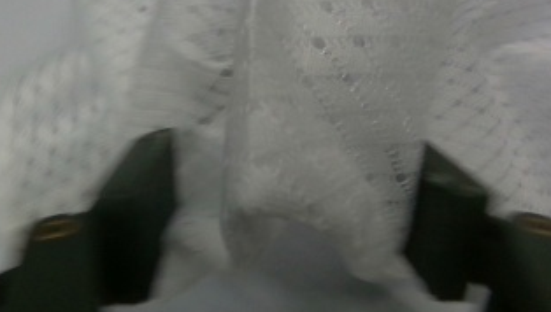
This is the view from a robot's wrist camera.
measured depth of the spot at 250,305 - 4.2 inches
lens-to-spot at 213,305 distance - 4.1 inches
the spot at 314,184 vs the spot at 486,116 nearer camera - The spot at 314,184
